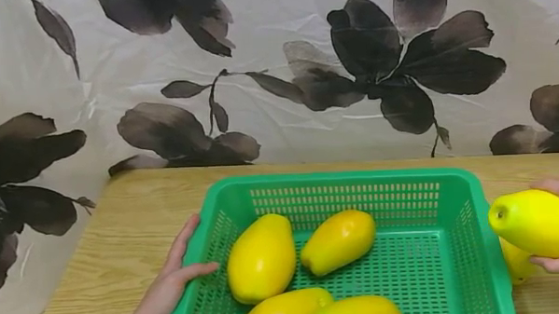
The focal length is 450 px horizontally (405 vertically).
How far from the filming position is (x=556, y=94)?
602 mm

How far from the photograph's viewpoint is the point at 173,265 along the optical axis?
1.726 feet

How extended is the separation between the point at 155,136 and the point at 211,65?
0.193m

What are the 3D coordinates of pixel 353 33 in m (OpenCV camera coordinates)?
(0.094, -0.172, 0.586)

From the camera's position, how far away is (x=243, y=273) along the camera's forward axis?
527 mm

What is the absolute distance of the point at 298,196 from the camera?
633 mm

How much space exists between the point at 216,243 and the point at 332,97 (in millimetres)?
277

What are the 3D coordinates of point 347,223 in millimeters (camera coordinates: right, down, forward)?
(85, 93, 566)

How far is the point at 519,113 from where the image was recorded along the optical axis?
2.095ft

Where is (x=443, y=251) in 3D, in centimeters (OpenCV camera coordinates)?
(21.6, 14.0, 57.1)

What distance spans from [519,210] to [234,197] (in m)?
0.365

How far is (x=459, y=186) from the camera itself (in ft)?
1.786

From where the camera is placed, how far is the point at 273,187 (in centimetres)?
62.6

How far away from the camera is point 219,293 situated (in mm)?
538

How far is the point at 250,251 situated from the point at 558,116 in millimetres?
501

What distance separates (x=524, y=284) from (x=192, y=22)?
556 millimetres

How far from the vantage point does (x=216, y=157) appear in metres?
0.785

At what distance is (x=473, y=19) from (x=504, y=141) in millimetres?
243
